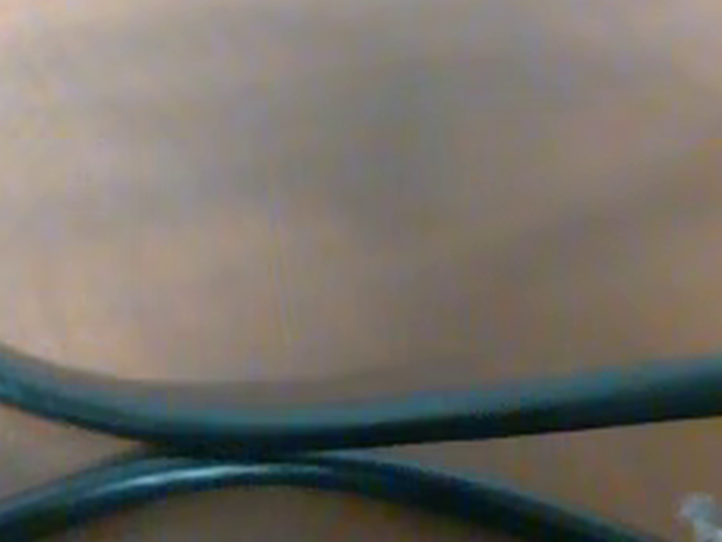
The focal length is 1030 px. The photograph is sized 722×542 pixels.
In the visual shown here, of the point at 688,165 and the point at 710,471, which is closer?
the point at 710,471

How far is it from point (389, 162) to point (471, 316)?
2.3 centimetres

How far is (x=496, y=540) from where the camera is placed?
0.345ft

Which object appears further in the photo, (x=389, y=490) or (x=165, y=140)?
(x=165, y=140)

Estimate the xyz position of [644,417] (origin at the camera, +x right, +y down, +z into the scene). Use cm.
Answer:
(3.0, 1.6, 11.3)

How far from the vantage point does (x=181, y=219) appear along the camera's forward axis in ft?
0.401

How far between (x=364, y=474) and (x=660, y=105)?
64 mm

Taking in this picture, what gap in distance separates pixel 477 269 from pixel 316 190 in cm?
2.2

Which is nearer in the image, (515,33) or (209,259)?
(209,259)

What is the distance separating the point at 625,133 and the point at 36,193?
0.074 m

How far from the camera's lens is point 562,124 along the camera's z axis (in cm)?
13.3

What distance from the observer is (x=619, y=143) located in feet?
0.434

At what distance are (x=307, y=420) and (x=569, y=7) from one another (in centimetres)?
7.1

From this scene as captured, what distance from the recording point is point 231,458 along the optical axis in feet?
0.352

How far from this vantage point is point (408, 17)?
141 mm

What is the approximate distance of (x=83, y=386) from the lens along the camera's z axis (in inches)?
4.33

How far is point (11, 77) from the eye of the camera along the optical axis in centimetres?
13.2

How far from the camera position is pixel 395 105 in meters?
0.133

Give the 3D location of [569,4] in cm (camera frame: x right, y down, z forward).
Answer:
(2.8, -3.6, 14.4)

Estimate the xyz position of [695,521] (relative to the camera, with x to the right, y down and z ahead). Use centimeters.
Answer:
(3.4, 2.6, 10.7)
